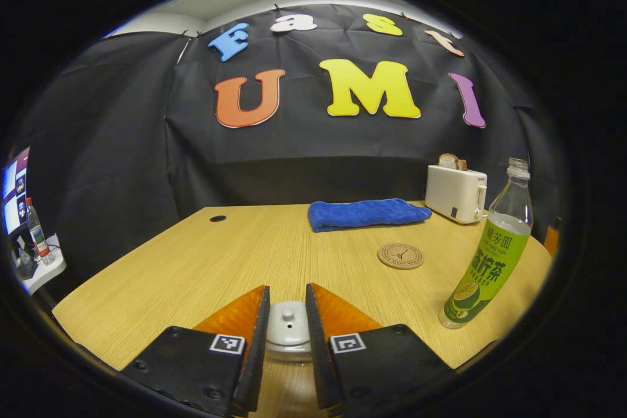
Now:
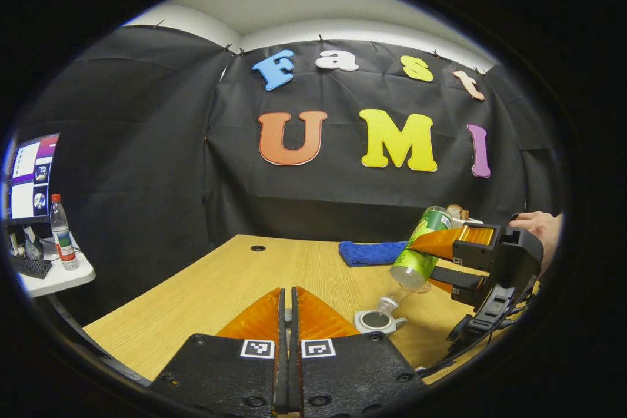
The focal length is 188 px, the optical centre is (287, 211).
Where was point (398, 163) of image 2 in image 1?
[372, 110]
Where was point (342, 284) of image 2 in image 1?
[299, 253]
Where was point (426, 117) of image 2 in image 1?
[398, 64]
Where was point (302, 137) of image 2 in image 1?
[259, 96]
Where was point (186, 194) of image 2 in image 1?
[151, 175]
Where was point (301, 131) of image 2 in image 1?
[258, 91]
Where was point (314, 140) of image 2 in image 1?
[272, 97]
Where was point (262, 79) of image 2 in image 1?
[218, 53]
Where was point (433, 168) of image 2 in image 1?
[416, 114]
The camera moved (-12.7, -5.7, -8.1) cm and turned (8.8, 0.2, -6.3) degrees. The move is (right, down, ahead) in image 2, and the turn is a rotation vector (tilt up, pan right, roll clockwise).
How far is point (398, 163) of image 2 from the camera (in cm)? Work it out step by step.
Same point in image 1: (372, 110)
Lens distortion: too large to triangulate
Depth ≈ 64.0 cm
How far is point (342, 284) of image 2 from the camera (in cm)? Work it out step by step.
Same point in image 1: (299, 253)
Lens distortion: too large to triangulate
Depth ≈ 40.9 cm
